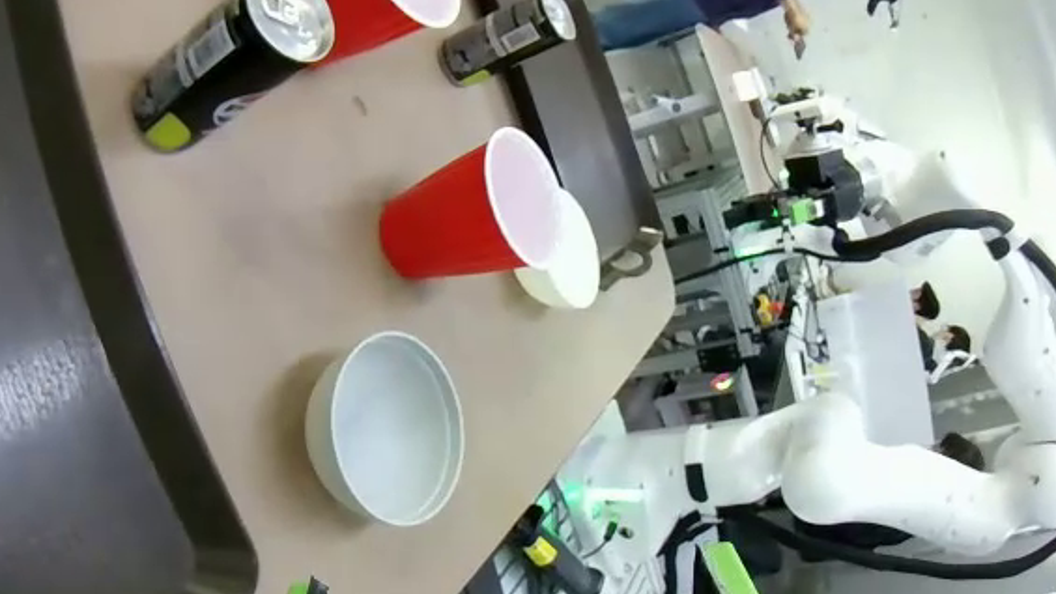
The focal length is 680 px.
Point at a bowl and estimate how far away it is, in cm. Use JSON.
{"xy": [385, 411], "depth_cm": 42.3}
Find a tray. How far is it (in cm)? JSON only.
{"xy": [64, 544], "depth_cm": 25.2}
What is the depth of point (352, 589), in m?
0.388
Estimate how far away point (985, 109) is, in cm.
328.7
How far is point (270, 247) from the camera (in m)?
0.389
